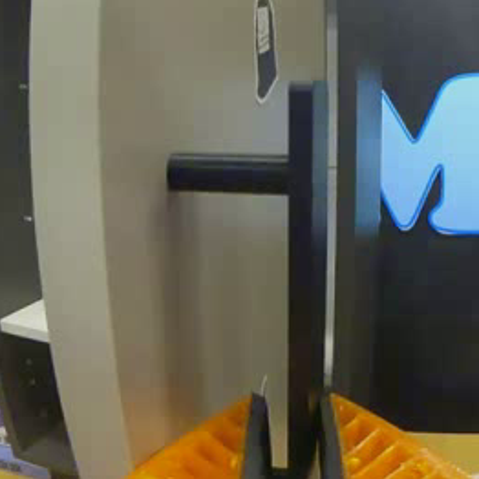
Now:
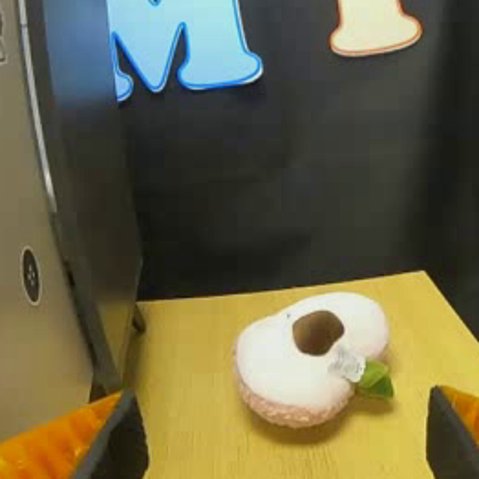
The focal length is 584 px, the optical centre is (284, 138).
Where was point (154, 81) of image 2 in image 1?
[404, 221]
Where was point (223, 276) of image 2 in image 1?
[440, 413]
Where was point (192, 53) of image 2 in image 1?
[446, 198]
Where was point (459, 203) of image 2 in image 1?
out of view
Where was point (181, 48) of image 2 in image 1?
[436, 191]
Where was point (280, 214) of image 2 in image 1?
out of view
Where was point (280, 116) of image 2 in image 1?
out of view
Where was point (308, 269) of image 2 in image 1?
out of view
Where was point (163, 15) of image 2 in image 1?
[421, 155]
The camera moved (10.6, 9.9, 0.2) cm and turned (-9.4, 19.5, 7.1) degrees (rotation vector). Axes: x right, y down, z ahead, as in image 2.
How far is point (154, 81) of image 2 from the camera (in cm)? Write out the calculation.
In image 1: (404, 221)
Lens distortion: too large to triangulate
Depth by eye ≈ 98.4 cm
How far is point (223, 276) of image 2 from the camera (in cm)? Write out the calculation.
In image 1: (440, 413)
Lens distortion: too large to triangulate
Depth by eye ≈ 103.0 cm
